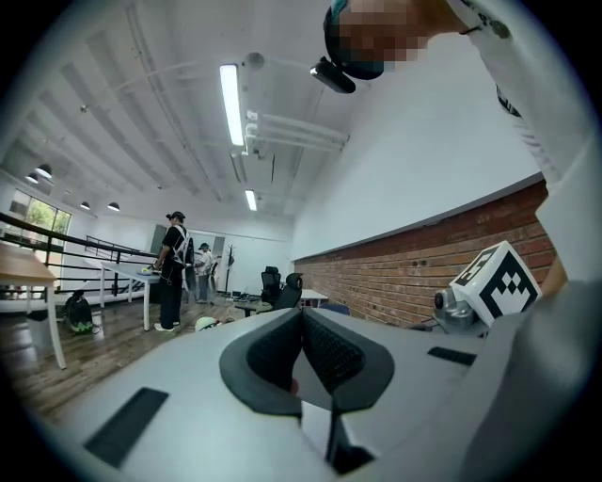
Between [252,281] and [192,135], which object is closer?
[192,135]

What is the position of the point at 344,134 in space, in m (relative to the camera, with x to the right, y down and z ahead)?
(0.596, -1.412, 1.600)

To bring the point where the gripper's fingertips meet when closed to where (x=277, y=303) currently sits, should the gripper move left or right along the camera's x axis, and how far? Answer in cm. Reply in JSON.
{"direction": "left", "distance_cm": 26.0}

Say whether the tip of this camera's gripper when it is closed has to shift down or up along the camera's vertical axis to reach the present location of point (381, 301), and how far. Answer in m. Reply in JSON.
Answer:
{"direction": "down", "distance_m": 0.468}

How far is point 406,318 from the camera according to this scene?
764 mm

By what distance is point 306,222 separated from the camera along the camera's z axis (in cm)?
341.8

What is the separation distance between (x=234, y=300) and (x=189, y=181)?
411.6 centimetres

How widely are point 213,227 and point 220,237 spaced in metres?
0.48

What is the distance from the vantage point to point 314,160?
2596mm

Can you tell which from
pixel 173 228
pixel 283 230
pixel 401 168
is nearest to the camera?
pixel 401 168

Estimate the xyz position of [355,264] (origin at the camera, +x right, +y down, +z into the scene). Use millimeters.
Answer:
(612, 274, 1511)

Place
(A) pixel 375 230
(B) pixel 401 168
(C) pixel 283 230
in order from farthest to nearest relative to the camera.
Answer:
(C) pixel 283 230 > (A) pixel 375 230 > (B) pixel 401 168

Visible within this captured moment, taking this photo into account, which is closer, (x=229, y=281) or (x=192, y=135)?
(x=192, y=135)

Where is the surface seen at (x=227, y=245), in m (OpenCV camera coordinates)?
(-2.589, 0.205, 4.715)

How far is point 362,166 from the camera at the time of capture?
1.32 m

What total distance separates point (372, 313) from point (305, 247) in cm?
222.4

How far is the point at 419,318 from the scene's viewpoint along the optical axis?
0.68m

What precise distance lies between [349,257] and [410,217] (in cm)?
95.8

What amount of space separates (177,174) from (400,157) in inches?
200.69

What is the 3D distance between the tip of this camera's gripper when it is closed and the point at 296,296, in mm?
1266

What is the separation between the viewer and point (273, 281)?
3.30 metres

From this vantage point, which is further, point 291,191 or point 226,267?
point 226,267

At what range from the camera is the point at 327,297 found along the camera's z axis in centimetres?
203.1

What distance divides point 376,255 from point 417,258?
0.41 meters

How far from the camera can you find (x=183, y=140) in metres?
2.07

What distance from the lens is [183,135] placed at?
198.6 cm

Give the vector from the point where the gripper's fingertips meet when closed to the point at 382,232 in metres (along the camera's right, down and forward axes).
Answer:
(0.626, -0.111, 0.896)
